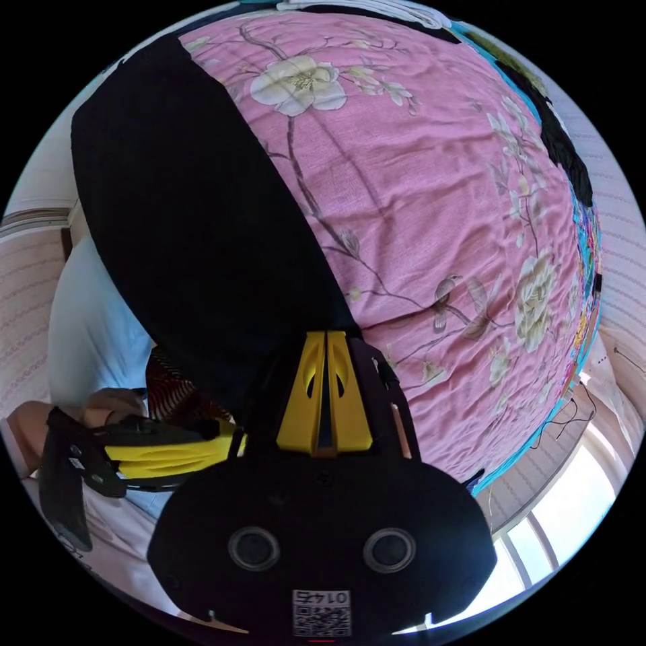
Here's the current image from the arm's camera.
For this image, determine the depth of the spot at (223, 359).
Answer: From the viewpoint of this photo, the spot at (223, 359) is 155 mm away.
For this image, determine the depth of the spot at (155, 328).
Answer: From the viewpoint of this photo, the spot at (155, 328) is 134 mm away.
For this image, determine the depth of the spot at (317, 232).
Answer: From the viewpoint of this photo, the spot at (317, 232) is 130 mm away.
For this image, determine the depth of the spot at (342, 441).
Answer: From the viewpoint of this photo, the spot at (342, 441) is 59 mm away.
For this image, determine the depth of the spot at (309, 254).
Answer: From the viewpoint of this photo, the spot at (309, 254) is 136 mm away.
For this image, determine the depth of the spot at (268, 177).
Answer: From the viewpoint of this photo, the spot at (268, 177) is 111 mm away.
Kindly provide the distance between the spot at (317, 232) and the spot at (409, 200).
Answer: The vector from the spot at (317, 232) to the spot at (409, 200) has a length of 84 mm.
